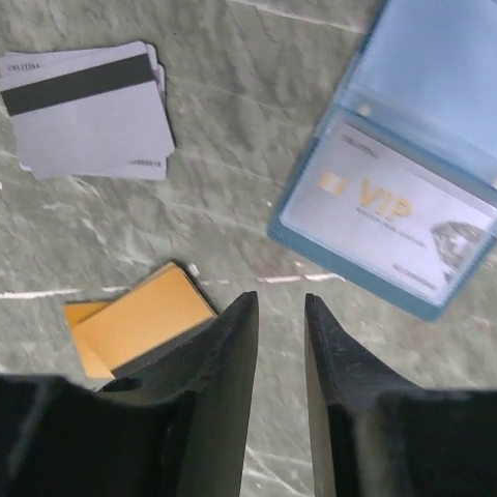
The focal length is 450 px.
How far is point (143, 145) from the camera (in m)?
0.231
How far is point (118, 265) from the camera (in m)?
0.262
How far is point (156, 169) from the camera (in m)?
0.236
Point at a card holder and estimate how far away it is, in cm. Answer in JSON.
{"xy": [481, 77], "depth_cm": 18.7}
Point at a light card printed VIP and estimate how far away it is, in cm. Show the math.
Position in the image: (372, 206)
Edges: (306, 168), (468, 260)
Apparent size = √((468 - 306)² + (260 - 168)²) = 186 px
Real size ≈ 9.2 cm
Distance = focal length × real size / apparent size = 450 × 9.2 / 186 = 22.3 cm
